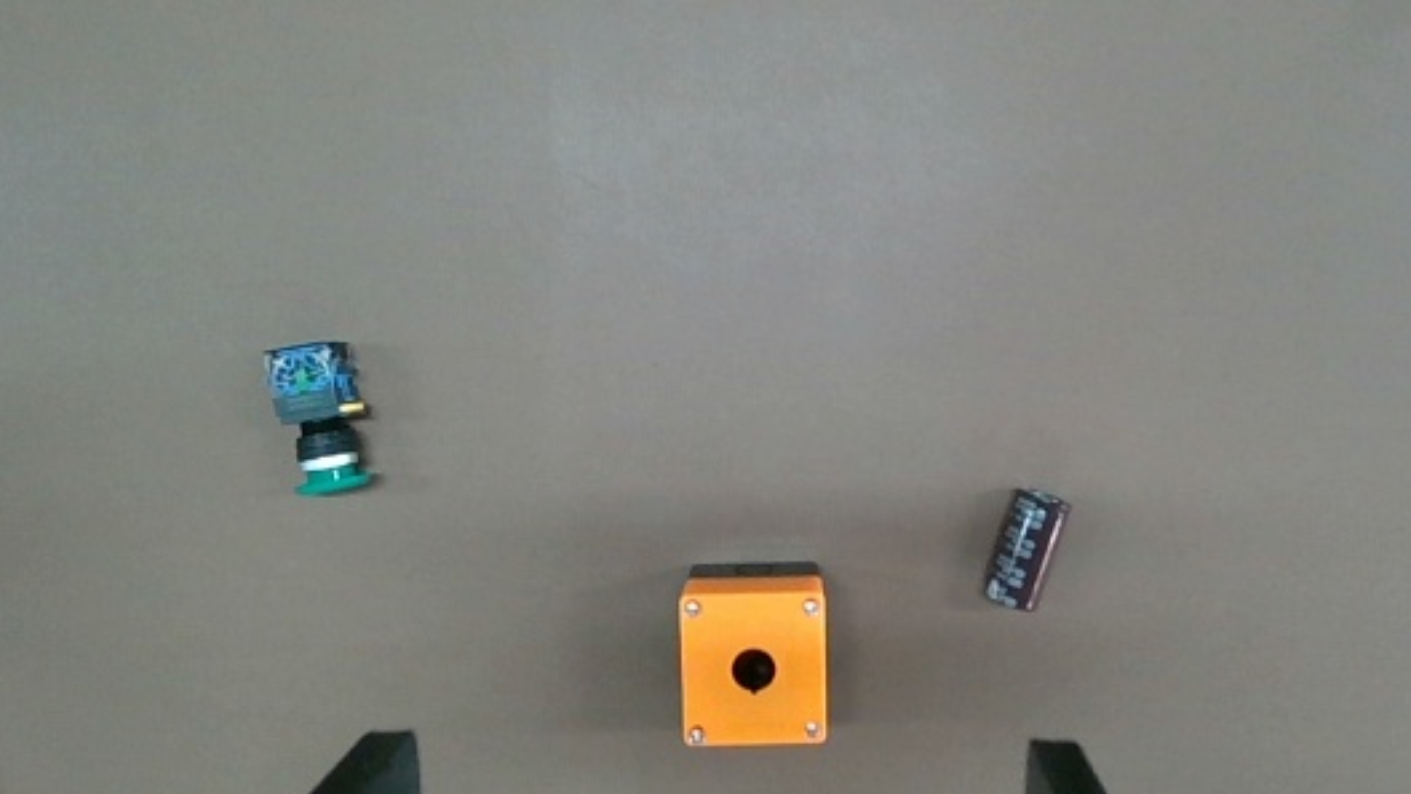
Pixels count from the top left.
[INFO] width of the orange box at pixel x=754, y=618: 7.1 cm
